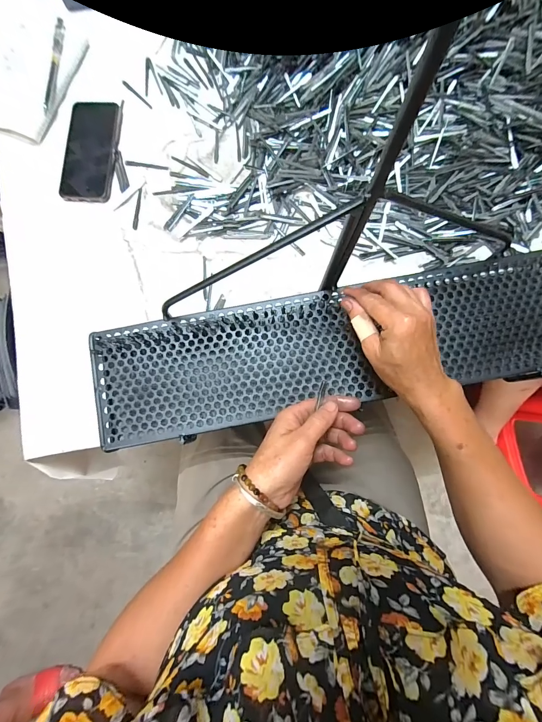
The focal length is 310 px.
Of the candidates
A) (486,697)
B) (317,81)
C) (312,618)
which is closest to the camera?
(486,697)

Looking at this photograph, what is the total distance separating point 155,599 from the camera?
0.274m

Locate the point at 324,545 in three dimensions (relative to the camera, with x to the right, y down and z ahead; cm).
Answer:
(4.9, 16.9, 28.3)

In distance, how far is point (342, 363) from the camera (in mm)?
367

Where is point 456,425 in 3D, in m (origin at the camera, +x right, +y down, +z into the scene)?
(0.171, 0.060, 0.286)

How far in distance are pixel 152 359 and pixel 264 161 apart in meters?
0.351

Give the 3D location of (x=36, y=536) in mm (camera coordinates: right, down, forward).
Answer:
(-730, 546, 961)

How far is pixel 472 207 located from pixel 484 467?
1.227 feet

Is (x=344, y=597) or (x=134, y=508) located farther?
(x=134, y=508)

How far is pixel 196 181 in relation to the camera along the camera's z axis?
0.488 meters

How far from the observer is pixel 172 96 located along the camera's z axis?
51.6 cm

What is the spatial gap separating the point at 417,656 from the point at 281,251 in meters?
0.449

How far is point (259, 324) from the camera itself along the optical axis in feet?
1.226

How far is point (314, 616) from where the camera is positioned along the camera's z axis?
220mm

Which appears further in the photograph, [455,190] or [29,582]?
[29,582]

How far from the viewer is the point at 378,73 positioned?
1.490ft

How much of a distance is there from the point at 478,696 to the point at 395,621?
5.5cm

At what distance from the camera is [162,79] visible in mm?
522

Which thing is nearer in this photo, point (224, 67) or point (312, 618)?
point (312, 618)

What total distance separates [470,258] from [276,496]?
1.409ft

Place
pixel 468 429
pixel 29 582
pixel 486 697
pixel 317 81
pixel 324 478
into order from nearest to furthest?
pixel 486 697, pixel 468 429, pixel 324 478, pixel 317 81, pixel 29 582

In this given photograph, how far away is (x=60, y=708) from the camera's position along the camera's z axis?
7.96 inches

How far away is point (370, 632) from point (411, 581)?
55mm
